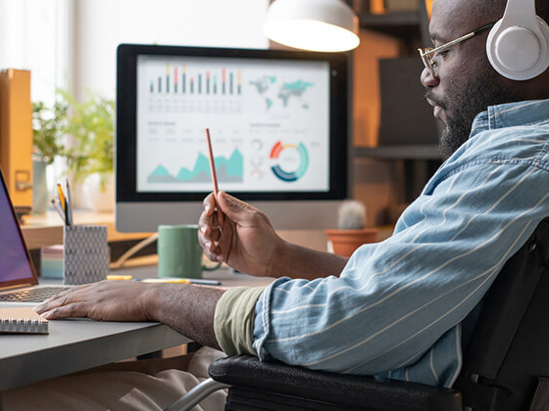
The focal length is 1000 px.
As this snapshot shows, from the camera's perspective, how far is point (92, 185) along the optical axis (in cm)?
282

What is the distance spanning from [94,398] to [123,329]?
0.24 metres

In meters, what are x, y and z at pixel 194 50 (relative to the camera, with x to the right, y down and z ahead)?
(-0.16, -0.32, 2.03)

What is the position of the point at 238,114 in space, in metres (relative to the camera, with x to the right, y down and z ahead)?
(-0.07, -0.19, 2.07)

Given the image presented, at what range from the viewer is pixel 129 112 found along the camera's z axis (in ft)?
6.51

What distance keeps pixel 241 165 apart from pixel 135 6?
4.45 feet

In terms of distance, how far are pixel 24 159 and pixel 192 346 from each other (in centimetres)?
56

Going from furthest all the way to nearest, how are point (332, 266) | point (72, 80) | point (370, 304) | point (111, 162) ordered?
point (72, 80) → point (111, 162) → point (332, 266) → point (370, 304)

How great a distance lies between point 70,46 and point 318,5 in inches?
60.3

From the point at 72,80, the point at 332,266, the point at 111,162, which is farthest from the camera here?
the point at 72,80

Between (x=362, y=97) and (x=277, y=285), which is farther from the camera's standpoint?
(x=362, y=97)

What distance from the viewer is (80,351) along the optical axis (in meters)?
1.02

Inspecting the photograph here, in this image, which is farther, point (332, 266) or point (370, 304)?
point (332, 266)

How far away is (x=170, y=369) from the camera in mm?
1587

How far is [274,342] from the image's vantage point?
104cm

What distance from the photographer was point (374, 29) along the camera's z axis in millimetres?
3374

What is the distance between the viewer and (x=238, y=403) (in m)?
1.06

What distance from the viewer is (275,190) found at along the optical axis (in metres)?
2.10

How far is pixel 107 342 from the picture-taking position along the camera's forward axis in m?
1.08

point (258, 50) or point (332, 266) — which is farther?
point (258, 50)

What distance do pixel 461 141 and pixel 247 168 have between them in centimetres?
90

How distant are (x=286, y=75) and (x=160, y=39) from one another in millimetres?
1216

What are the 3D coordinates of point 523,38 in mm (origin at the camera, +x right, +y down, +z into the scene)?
(268, -180, 1080)
